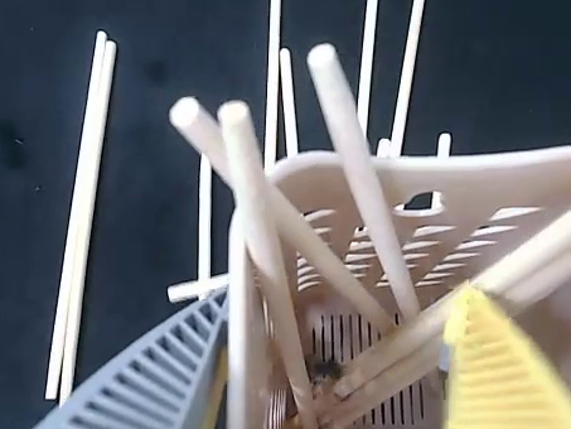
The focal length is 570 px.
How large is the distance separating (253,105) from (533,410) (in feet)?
0.774

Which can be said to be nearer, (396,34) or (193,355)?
(193,355)

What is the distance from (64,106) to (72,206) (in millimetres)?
59

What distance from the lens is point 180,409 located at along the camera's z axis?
3.70 inches

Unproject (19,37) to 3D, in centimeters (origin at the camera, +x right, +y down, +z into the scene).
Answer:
(-15.3, -10.2, 32.8)

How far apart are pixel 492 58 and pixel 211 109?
14.9 centimetres

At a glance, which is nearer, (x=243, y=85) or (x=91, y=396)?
(x=91, y=396)

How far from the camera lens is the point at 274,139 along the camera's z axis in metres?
0.297

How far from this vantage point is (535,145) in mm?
286

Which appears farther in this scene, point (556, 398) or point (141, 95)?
point (141, 95)

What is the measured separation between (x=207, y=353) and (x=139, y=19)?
266mm

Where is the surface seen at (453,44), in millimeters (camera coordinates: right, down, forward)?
(89, -90, 306)

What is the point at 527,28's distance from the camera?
306 mm

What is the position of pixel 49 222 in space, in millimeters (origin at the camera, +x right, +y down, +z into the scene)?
(-121, 4, 292)

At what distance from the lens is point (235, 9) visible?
323 mm

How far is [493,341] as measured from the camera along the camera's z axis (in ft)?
0.370

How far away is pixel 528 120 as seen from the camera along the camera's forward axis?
0.290m

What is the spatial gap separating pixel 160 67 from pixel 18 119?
0.271ft

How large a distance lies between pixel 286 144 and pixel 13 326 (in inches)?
6.36

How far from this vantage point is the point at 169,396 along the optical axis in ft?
0.318

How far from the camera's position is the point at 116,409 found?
93 millimetres
